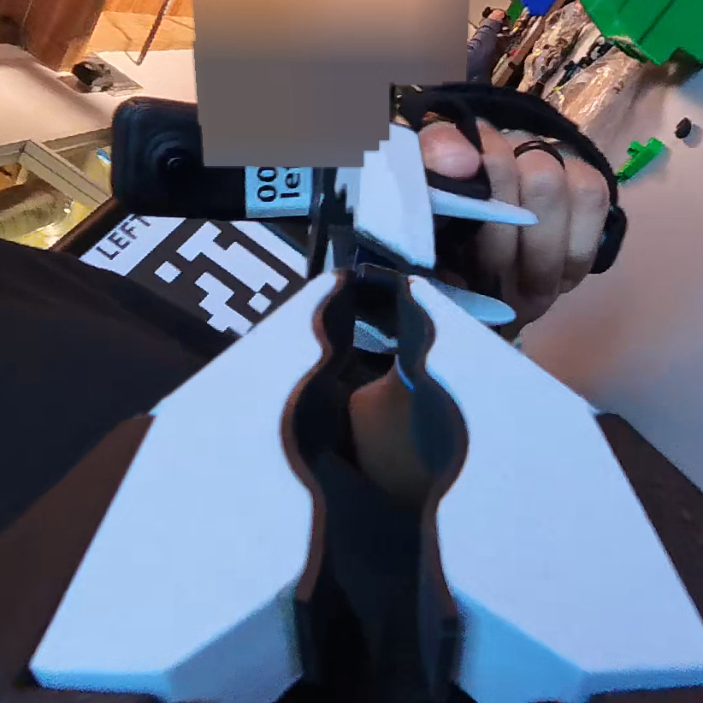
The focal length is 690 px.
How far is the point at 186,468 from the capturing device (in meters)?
0.087

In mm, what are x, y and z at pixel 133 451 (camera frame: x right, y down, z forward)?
(-28, 13, 90)

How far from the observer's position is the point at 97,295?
16.19 inches

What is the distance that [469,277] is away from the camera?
253 millimetres

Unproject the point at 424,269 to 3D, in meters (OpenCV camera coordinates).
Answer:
(0.018, -0.019, 0.159)

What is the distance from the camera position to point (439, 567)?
0.073m

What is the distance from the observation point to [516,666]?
0.216ft

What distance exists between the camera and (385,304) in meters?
0.158

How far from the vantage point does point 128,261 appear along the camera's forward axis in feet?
2.380

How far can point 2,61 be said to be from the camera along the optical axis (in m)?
3.806

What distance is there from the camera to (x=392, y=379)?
1.231ft
